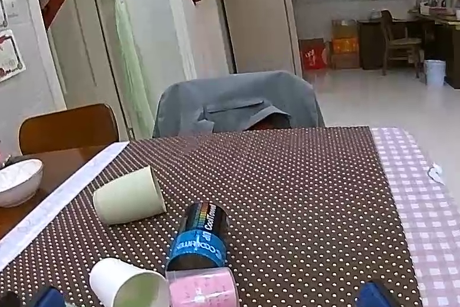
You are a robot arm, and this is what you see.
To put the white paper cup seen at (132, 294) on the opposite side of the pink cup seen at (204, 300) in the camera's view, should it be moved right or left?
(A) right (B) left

A

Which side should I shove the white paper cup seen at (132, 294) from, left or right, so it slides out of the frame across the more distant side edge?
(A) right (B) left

B

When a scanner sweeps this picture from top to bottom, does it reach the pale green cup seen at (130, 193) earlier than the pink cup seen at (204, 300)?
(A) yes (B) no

A

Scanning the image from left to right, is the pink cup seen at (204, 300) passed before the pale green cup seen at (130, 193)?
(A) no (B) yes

A

